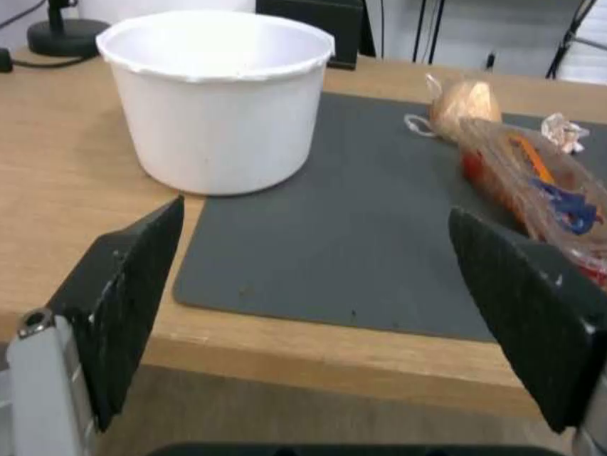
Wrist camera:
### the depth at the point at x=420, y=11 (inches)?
107.1 in

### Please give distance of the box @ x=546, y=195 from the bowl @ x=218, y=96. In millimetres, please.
279 mm

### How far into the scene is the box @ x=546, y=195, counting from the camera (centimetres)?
30.1 cm

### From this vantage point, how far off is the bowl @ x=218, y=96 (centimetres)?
25.8 cm

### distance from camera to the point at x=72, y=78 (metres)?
0.507 m

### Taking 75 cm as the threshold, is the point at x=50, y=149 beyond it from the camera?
no

